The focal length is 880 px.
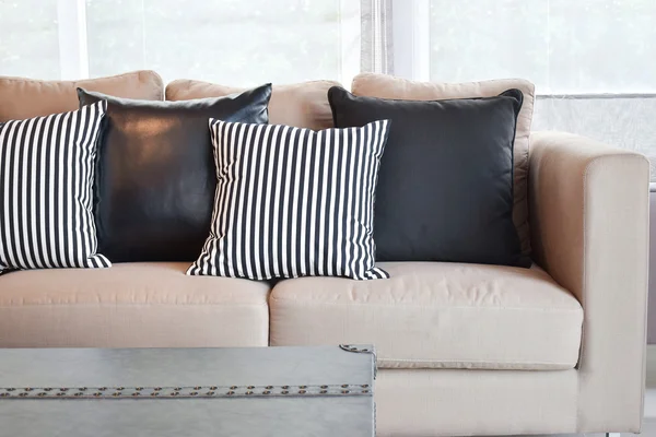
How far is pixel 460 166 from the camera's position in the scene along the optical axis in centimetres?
246

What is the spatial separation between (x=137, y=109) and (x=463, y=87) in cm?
99

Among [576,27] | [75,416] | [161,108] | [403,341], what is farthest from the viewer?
[576,27]

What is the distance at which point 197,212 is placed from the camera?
253cm

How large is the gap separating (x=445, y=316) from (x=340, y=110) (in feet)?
2.54

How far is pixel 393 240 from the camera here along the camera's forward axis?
2486 mm

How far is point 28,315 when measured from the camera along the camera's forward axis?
2.17 metres

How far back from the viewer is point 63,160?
96.3 inches

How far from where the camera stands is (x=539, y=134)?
2.78 meters

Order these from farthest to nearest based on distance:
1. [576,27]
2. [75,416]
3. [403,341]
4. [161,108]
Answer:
1. [576,27]
2. [161,108]
3. [403,341]
4. [75,416]

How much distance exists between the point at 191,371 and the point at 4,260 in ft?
3.51

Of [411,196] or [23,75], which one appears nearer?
[411,196]

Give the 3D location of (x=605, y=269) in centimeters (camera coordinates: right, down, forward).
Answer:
(68, 12, 216)

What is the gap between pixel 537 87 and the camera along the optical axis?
336 cm

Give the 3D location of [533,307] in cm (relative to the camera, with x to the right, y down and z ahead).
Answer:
(50, 22, 213)

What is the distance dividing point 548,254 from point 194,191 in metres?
1.02

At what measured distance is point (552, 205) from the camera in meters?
2.38

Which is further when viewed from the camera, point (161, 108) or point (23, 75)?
point (23, 75)

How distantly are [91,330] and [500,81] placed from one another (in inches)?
56.2

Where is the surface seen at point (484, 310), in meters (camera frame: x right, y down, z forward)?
(0.38, 0.22, 2.12)

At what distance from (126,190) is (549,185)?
1197 millimetres

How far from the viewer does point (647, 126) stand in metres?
3.30

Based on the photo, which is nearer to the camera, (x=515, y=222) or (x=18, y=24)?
(x=515, y=222)
